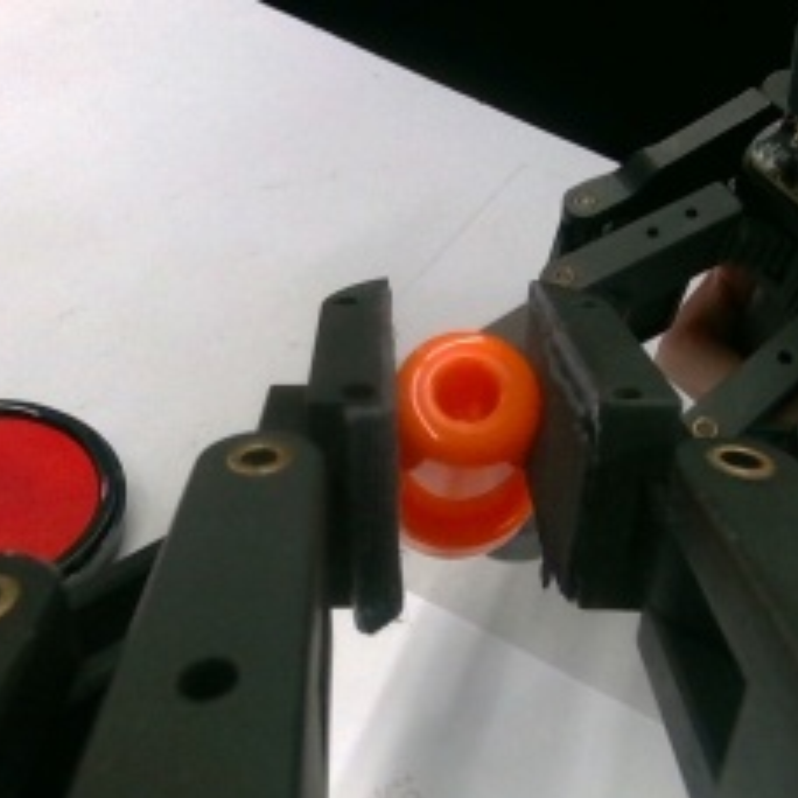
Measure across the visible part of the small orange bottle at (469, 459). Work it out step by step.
Real span ≈ 3.0 cm
Edges: (469, 334), (469, 554)
Span in pixels = 554 - 334 = 220 px
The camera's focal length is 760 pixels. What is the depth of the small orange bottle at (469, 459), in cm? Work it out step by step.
Distance from the camera = focal length · real span / span in pixels = 760 · 3.0 / 220 = 10.4 cm
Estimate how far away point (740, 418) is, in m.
0.146
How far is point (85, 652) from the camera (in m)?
0.069
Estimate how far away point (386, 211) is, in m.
0.368
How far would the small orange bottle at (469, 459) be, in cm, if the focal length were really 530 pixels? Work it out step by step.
Distance from the camera = focal length · real span / span in pixels = 530 · 3.0 / 220 = 7.2 cm
